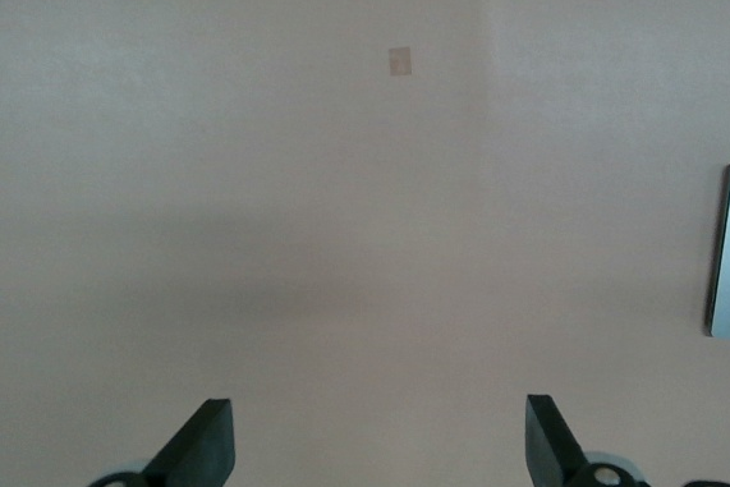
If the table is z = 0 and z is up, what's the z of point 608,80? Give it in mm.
It's 0mm up.
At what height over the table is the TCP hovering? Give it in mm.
I'd estimate 415mm.
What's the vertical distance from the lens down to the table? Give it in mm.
The camera is at 567mm.
